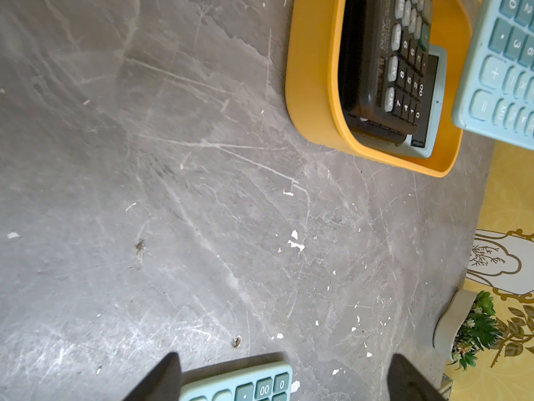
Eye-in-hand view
From where the fingers are now, what move reaches the black calculator near (388, 10)? Give all three directions. [inches]
=> right: 3.1, then up: 4.8, then forward: 6.9
